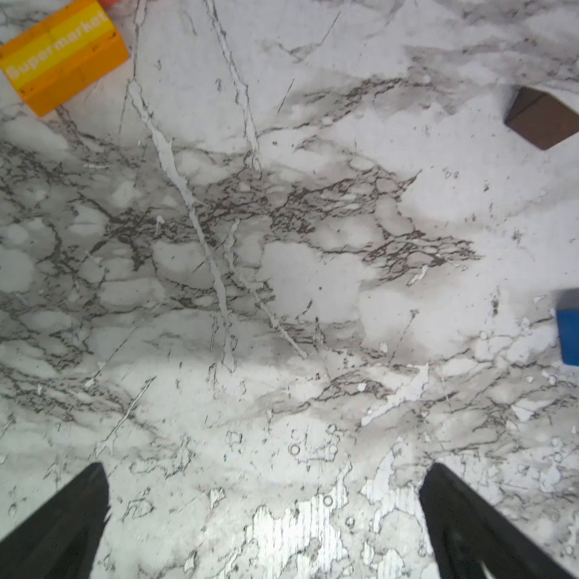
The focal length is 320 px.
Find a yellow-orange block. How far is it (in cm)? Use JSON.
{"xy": [53, 61], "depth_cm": 16.1}
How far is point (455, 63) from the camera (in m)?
0.194
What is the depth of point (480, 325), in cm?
18.5
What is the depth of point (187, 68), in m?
0.181
